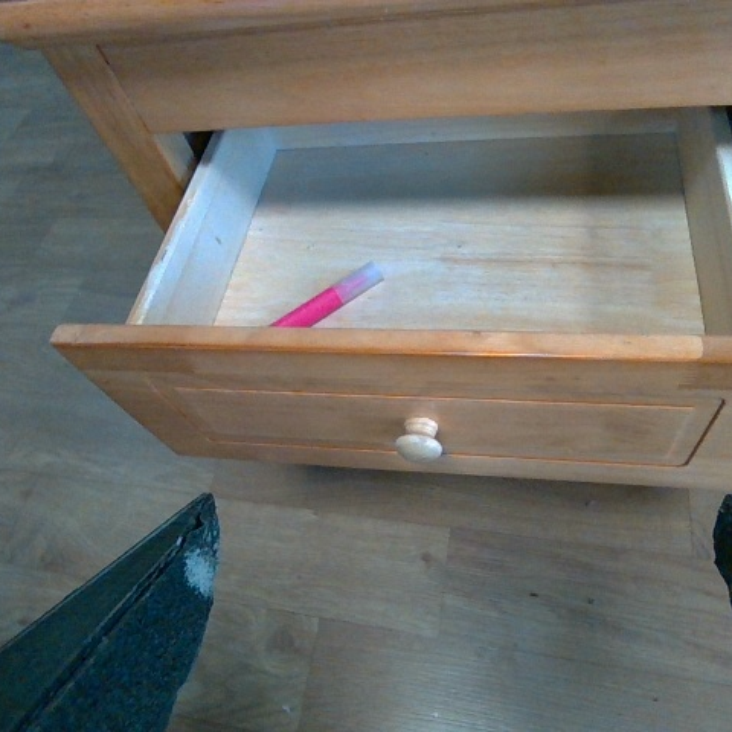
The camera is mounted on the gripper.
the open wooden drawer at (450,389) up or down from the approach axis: down
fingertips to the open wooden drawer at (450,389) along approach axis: 6.9 in
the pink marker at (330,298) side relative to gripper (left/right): left
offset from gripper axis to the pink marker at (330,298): left 2.4 in / down 3.7 in
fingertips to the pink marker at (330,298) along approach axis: 12.3 in
